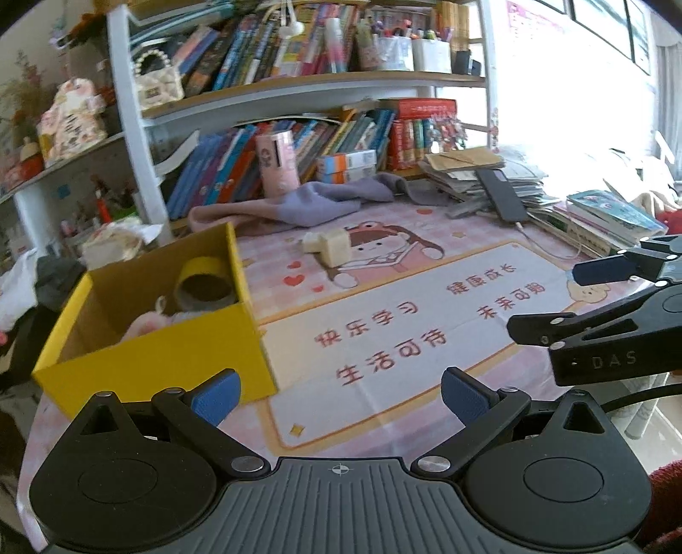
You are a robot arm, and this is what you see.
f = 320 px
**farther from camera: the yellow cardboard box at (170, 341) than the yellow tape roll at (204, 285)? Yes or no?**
no

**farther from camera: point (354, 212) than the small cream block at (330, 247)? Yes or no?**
yes

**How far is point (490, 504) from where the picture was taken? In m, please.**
0.045m

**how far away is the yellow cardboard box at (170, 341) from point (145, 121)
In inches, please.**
23.4in

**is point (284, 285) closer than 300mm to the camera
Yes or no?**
no

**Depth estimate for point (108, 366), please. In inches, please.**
8.5in

